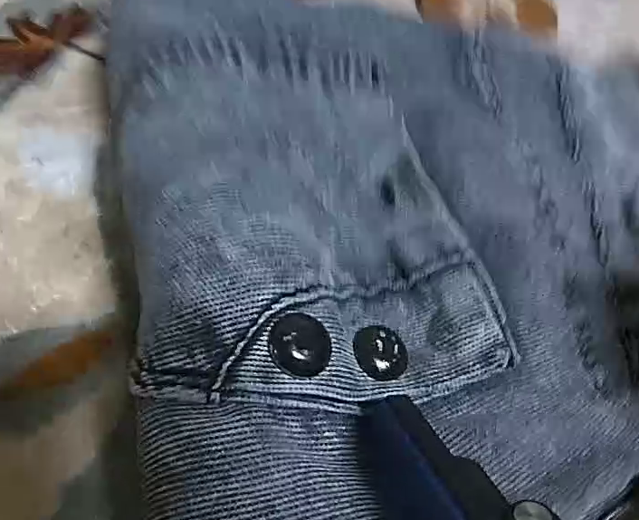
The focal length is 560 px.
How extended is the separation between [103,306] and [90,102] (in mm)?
100

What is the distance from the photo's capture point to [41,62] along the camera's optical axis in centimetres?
22.3

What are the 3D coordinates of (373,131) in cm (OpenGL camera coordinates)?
(1.8, 3.9, -17.0)

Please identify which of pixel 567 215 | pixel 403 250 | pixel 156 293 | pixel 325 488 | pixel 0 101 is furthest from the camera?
pixel 0 101

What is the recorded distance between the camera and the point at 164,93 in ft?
0.492

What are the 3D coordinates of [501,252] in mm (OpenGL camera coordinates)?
(52, 2, -152)

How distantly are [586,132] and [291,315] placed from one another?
0.515 feet

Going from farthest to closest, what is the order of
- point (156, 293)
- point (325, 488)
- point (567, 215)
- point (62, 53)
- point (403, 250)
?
point (62, 53)
point (567, 215)
point (403, 250)
point (156, 293)
point (325, 488)

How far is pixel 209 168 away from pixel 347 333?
54 millimetres

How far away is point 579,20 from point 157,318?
0.406 m

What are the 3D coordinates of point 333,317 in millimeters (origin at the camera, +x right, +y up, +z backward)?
(3, -12, -119)

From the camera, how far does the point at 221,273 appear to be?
11.8cm

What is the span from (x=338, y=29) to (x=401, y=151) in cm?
5.8

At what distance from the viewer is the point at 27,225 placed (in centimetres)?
17.0

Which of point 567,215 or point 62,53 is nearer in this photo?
point 567,215

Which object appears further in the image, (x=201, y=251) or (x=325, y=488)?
(x=201, y=251)

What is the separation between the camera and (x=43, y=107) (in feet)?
0.671

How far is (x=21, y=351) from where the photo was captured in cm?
14.5

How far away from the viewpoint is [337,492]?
0.100m

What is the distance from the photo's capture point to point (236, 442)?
0.336 ft

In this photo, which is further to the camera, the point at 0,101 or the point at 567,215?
the point at 0,101

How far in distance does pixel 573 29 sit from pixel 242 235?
354 mm

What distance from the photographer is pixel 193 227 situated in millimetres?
125
